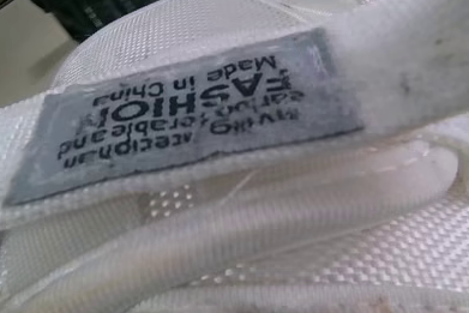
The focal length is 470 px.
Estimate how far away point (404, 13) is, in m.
0.060
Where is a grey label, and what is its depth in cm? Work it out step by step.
Position in the image: (269, 94)
Edge pixels: (26, 147), (341, 79)
Apparent size = √((341 − 26)² + (147 − 79)²) = 322 px
Real size ≈ 4.3 cm
Distance from the camera = focal length × real size / apparent size = 470 × 4.3 / 322 = 6.3 cm
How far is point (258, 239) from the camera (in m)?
0.056
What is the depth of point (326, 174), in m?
0.059
